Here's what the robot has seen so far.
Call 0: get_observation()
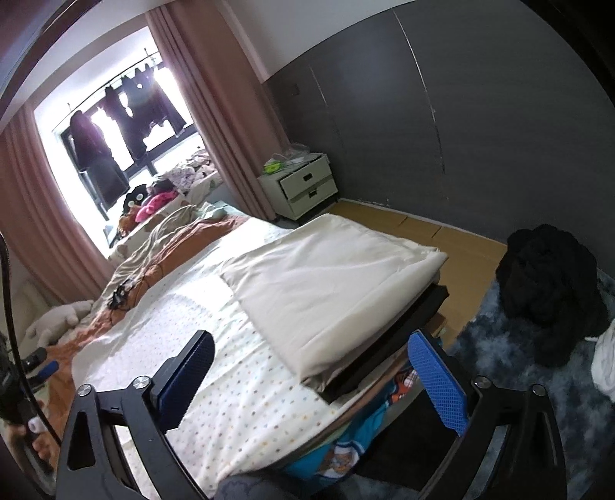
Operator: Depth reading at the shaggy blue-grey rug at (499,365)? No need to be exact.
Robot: around 54 centimeters
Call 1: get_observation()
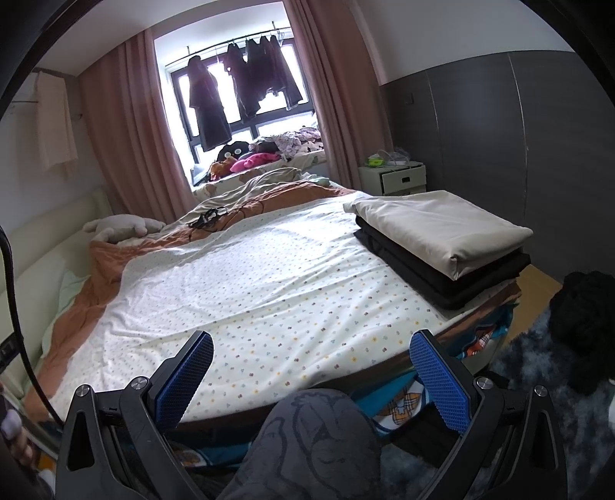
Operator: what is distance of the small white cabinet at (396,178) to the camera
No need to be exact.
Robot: around 157 centimeters
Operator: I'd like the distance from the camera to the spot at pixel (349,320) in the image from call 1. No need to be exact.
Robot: around 42 centimeters
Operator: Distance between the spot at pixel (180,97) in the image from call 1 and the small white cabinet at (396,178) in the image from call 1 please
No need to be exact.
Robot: around 263 centimeters
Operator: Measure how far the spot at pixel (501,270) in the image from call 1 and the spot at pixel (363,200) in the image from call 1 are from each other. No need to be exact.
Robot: around 38 centimeters
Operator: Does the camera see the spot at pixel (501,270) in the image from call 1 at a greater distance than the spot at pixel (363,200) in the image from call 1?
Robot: no
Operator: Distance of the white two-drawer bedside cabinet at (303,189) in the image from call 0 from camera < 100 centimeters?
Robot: no
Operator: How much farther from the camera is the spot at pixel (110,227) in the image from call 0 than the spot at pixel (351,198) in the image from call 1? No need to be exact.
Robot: 72 centimeters
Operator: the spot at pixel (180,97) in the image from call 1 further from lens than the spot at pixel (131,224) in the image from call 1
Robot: yes
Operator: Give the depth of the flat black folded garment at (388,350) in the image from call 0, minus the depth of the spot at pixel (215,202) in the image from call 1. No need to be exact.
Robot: -116 centimeters
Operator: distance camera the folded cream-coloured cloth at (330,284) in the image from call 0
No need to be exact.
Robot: around 38 centimeters
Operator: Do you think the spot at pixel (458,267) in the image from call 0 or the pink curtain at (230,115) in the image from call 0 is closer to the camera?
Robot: the spot at pixel (458,267) in the image from call 0
